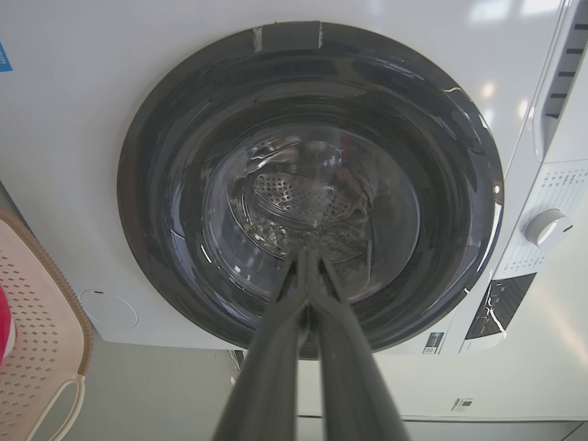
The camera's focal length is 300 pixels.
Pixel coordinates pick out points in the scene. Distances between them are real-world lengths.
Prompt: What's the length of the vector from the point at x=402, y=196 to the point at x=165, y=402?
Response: approximately 30.7in

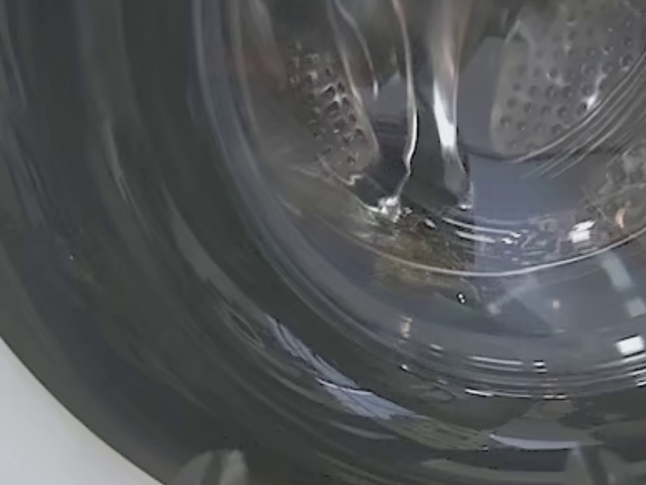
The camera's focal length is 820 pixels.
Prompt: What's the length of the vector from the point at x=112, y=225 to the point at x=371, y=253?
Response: approximately 3.9in

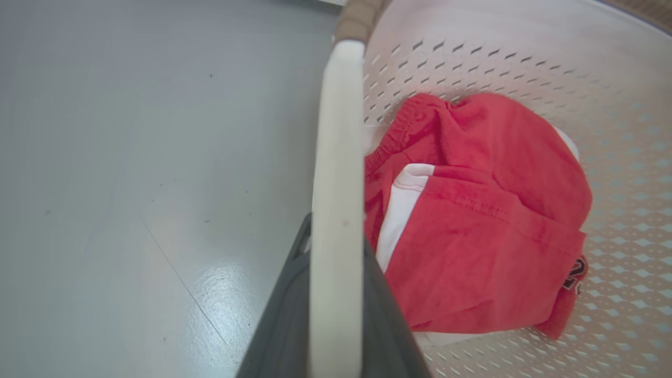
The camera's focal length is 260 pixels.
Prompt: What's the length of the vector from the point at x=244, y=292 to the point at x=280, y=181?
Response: approximately 3.2in

